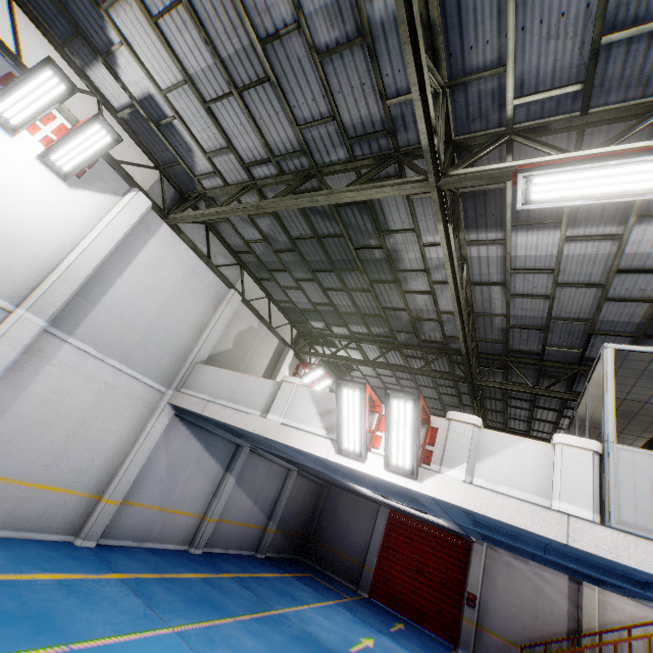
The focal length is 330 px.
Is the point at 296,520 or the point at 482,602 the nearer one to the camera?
the point at 482,602

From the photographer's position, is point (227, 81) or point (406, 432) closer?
point (406, 432)

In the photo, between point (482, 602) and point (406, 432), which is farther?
point (482, 602)

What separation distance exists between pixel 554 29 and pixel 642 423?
8140mm

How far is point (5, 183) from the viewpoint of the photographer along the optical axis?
21.3ft

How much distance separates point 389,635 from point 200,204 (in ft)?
51.0

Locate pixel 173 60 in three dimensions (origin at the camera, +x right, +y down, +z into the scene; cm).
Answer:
(-296, -516, 634)

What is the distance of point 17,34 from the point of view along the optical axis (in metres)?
6.44

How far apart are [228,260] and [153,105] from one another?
482 centimetres

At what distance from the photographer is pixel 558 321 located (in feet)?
28.0

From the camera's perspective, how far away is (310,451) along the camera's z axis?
693 centimetres

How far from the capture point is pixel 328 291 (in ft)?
37.8

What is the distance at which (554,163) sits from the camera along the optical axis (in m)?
4.20

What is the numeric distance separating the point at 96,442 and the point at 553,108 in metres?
11.7

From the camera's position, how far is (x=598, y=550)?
444 cm

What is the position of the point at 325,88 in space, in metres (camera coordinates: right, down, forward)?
(-0.01, -4.20, 5.75)

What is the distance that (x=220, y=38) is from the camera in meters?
5.75

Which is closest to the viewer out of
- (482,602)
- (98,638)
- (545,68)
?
(545,68)

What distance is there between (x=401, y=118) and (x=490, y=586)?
17.3 meters

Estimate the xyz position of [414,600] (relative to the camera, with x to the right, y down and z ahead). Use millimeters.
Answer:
(3863, 11989, 14289)

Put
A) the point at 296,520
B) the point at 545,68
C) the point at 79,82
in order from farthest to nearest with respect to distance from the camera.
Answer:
the point at 296,520, the point at 79,82, the point at 545,68

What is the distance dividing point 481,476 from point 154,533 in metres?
9.69

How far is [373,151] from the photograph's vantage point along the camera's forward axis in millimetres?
6500
